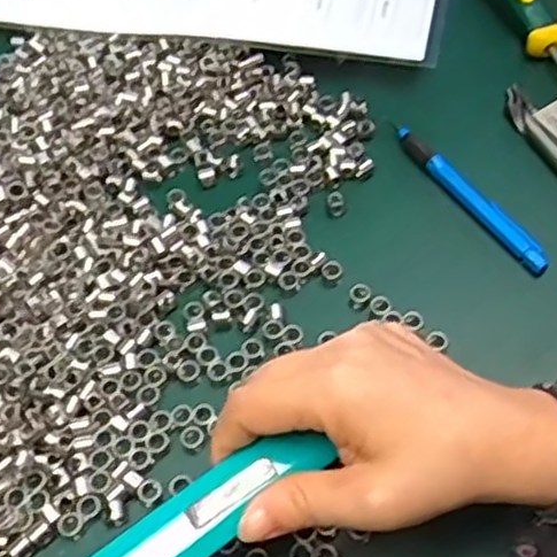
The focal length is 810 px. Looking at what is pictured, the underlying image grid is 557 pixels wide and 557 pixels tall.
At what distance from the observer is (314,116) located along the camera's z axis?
483 millimetres

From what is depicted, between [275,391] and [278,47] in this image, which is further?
[278,47]

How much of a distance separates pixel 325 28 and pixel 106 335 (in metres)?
0.234

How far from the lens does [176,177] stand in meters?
0.465

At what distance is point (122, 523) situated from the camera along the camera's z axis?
14.31 inches

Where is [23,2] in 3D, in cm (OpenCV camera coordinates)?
(-16.7, -18.1, 55.1)

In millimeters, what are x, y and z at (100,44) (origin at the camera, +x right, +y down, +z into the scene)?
(-109, -145, 513)

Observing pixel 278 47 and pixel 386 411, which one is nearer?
pixel 386 411

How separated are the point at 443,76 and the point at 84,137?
0.216 m

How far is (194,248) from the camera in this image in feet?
1.425

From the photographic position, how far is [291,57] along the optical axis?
1.656ft

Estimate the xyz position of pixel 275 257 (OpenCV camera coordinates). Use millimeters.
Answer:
(-2, -11, 429)

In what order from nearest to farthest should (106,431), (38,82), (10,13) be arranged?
(106,431), (38,82), (10,13)

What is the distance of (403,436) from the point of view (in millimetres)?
279

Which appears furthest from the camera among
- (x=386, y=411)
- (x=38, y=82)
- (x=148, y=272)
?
(x=38, y=82)

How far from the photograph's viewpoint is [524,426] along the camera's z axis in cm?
29.0

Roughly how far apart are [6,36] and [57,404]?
0.278 m

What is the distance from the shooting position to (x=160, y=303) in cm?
42.0

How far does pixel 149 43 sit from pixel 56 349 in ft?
0.697

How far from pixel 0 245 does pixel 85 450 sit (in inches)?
4.92

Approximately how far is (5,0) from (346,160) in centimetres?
26.4

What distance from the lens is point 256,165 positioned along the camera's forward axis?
46.8cm

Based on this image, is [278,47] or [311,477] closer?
[311,477]
